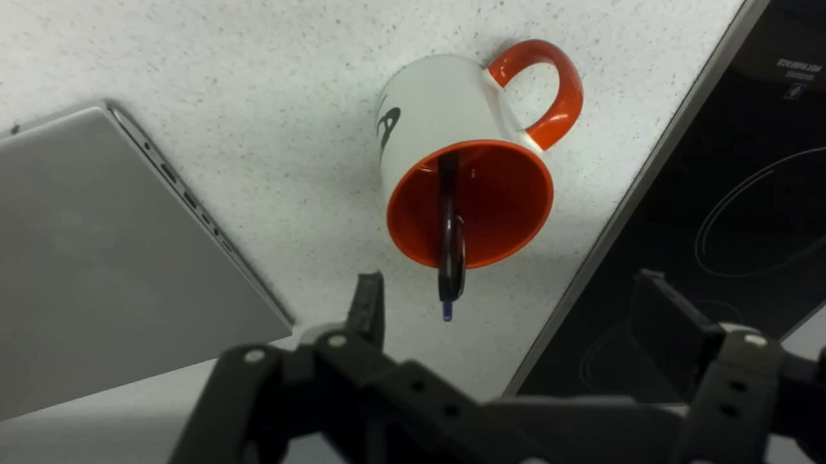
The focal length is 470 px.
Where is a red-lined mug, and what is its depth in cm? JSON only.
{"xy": [446, 113], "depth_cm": 22.5}
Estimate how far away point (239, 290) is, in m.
0.365
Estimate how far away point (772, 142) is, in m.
0.340
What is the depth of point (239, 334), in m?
0.401
